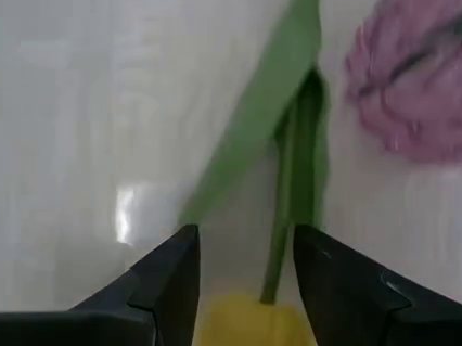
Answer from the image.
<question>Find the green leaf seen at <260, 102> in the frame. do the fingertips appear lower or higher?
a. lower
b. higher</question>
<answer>a</answer>
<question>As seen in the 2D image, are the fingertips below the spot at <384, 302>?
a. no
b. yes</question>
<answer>a</answer>
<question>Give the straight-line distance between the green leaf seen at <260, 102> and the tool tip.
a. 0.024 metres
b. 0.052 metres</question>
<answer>b</answer>
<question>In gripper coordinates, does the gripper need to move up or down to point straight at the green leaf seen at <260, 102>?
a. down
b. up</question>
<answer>b</answer>
